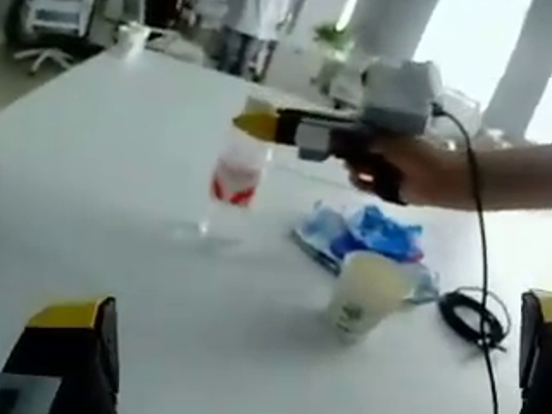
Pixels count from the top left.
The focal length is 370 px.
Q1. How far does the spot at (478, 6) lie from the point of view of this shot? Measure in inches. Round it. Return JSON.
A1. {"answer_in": 124}

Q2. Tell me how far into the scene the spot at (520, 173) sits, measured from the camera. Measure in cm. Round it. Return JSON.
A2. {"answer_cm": 28}

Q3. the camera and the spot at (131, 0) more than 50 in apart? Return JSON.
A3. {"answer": true}

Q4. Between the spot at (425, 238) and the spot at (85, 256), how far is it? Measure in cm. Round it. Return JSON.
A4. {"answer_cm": 55}

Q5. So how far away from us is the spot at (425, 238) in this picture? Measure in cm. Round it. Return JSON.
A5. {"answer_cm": 63}

